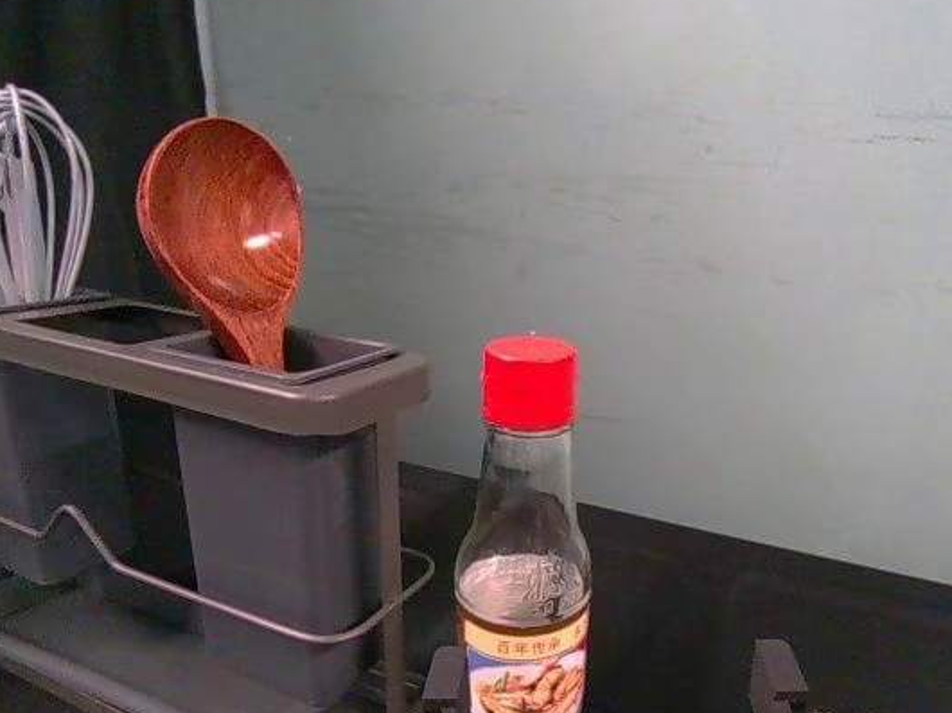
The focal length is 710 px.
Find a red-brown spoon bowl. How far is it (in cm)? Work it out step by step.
Pixel: (218, 193)
Edge pixels: (203, 316), (237, 123)
Span in the image = √((237 - 203)² + (316 - 123)²) = 196 px
Real span ≈ 6.7 cm
Depth = focal length · real span / span in the image = 710 · 6.7 / 196 = 24.3 cm
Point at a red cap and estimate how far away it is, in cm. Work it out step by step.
Pixel: (530, 378)
Edge pixels: (482, 383), (577, 383)
Span in the image = 577 - 482 = 95 px
Real span ≈ 2.9 cm
Depth = focal length · real span / span in the image = 710 · 2.9 / 95 = 21.7 cm
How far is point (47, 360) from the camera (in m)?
0.232
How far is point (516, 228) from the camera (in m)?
0.786
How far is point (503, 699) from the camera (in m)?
0.233
